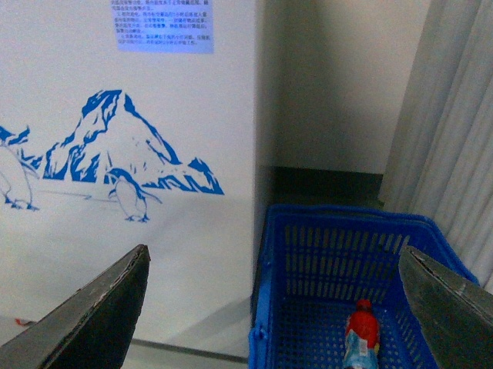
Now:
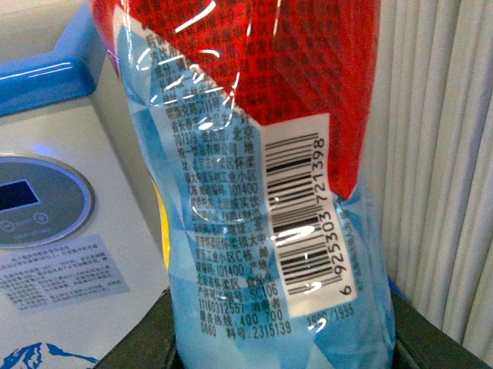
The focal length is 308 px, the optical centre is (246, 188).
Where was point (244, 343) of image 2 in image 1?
out of view
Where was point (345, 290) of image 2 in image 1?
moved
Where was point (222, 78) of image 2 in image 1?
out of view
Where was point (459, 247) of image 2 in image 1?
out of view
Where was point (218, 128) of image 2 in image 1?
out of view
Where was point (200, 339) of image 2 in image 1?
moved
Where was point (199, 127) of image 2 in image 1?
out of view
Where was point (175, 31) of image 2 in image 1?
out of view
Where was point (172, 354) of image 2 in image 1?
on the gripper
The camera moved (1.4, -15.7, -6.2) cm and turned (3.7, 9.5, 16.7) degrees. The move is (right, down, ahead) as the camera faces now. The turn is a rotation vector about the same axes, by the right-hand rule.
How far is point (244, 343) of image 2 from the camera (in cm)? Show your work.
Same point in image 1: out of view, so can't triangulate
Depth: about 6.0 cm
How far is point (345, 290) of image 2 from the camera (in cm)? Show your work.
Same point in image 1: it moved, so can't triangulate
Depth: about 6.2 cm
